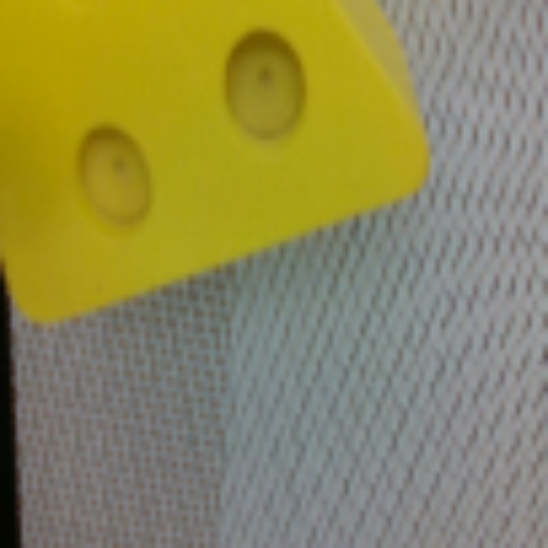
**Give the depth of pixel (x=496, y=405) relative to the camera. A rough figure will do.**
0.10 m

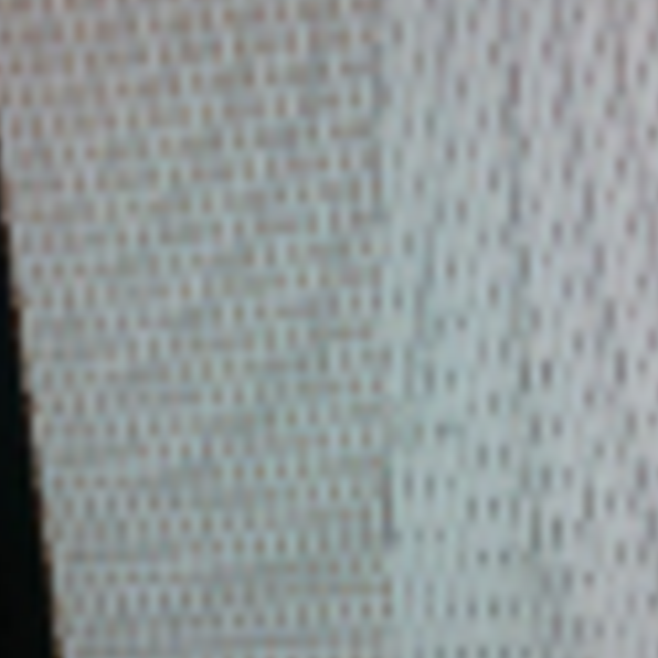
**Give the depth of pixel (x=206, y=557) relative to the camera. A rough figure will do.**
0.14 m

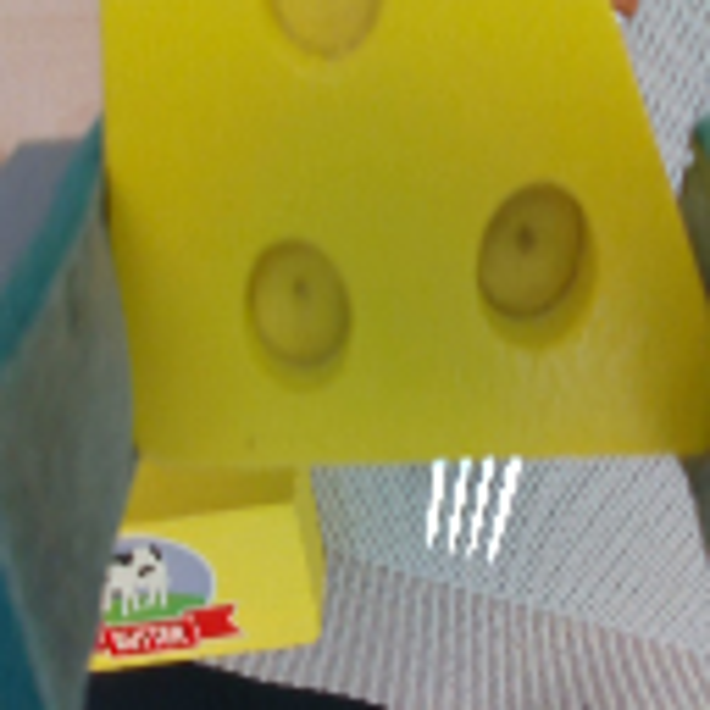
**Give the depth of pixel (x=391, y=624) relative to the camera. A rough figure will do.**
0.21 m

